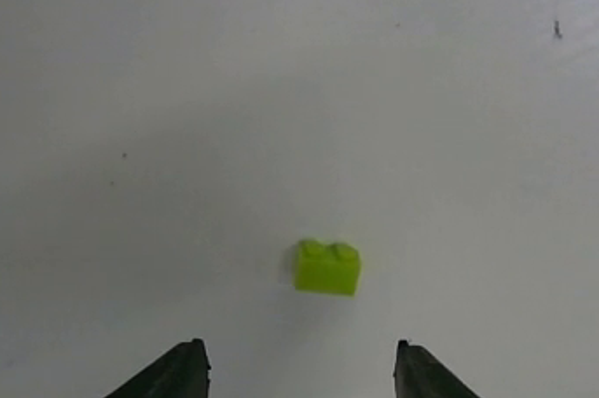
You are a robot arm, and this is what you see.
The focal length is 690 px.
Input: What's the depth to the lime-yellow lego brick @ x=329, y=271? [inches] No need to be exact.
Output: 7in
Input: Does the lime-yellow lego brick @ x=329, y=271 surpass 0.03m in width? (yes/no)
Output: no
